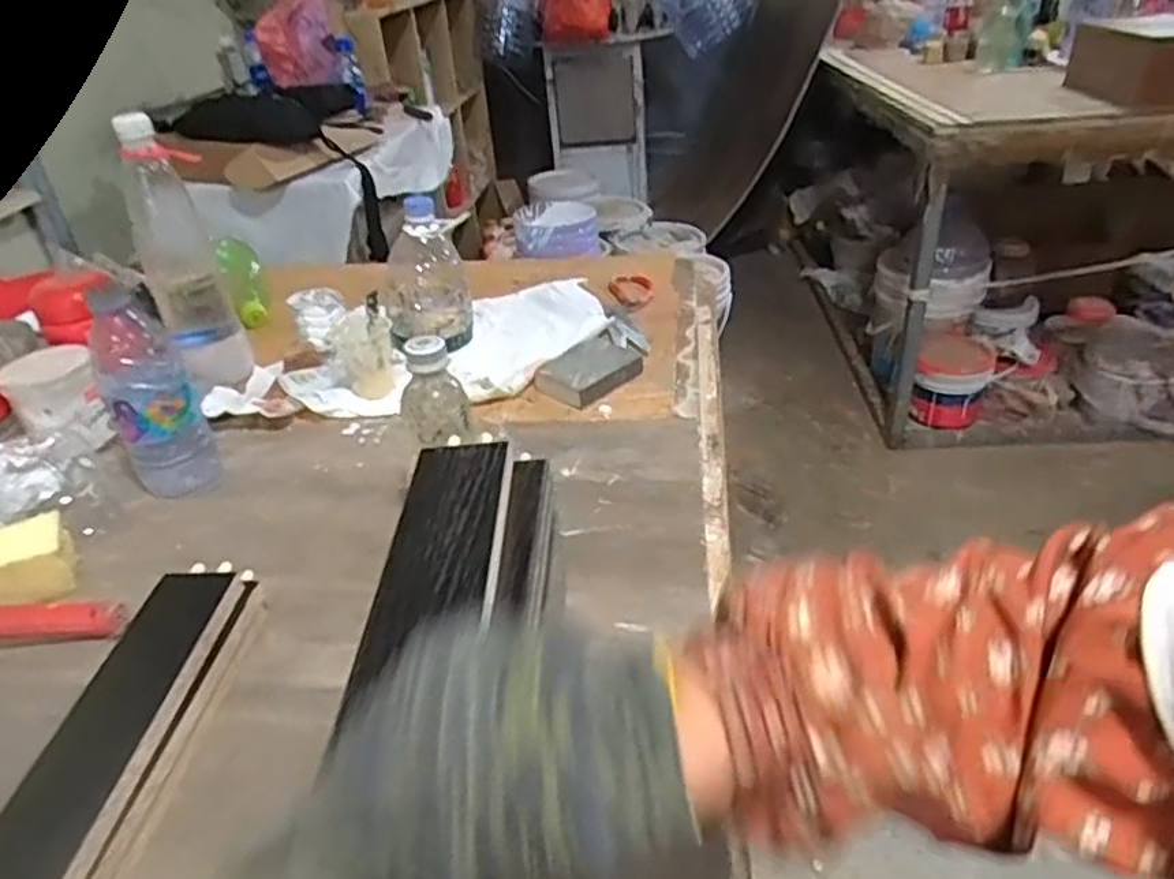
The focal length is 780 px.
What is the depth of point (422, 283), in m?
0.864
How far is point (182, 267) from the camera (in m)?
0.781
